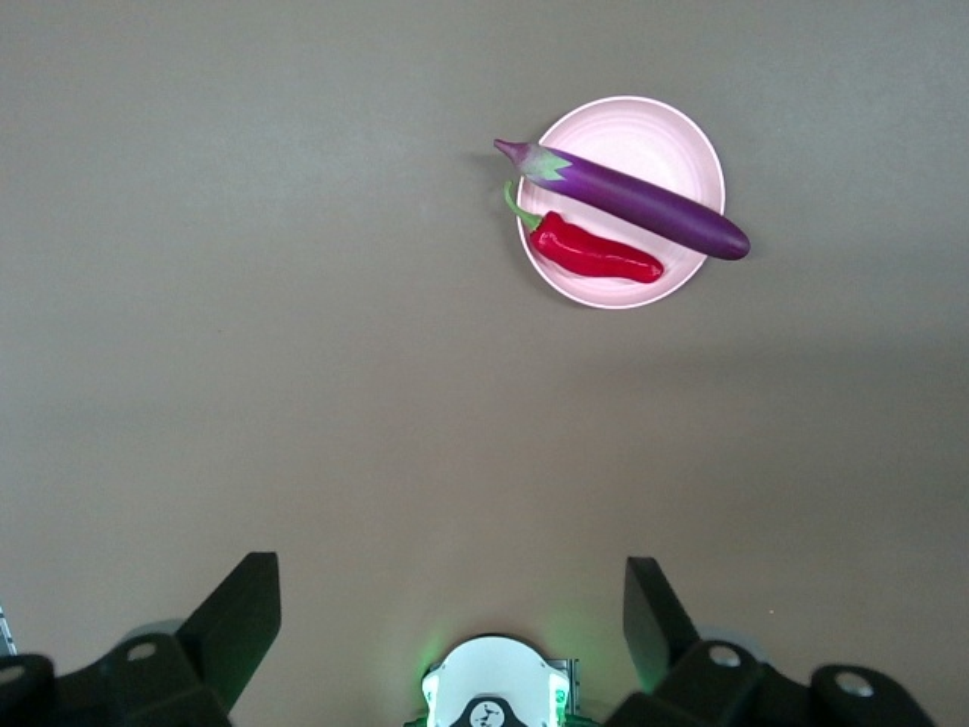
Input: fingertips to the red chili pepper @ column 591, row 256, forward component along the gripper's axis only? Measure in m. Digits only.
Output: 0.413
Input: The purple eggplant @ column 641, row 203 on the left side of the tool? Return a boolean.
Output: False
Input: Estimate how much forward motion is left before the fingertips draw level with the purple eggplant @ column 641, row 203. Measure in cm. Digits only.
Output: 38.3
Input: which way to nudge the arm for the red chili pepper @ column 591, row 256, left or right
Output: right
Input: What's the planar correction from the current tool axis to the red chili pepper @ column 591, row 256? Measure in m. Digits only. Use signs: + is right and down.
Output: [0.107, -0.135]
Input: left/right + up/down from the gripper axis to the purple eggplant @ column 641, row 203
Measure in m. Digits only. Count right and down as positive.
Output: [0.147, -0.180]
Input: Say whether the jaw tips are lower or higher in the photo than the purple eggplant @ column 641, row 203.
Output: Lower
